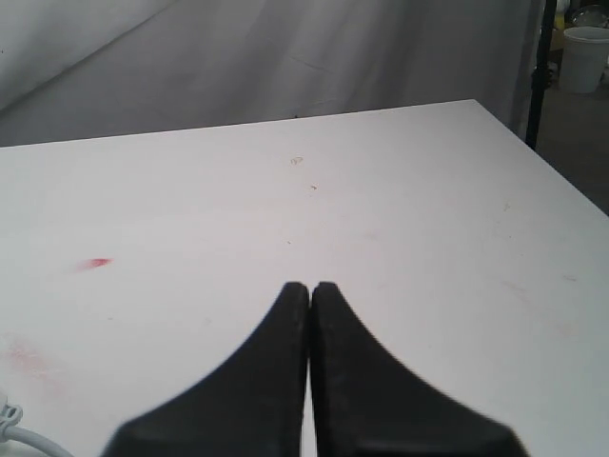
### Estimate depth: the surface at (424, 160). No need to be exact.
22 in

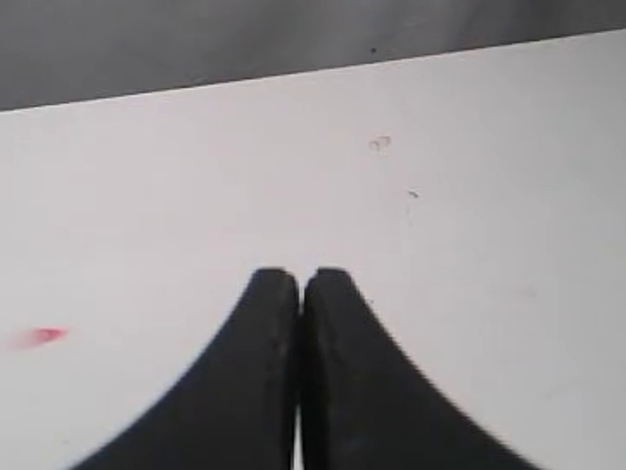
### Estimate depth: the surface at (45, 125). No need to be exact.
26 in

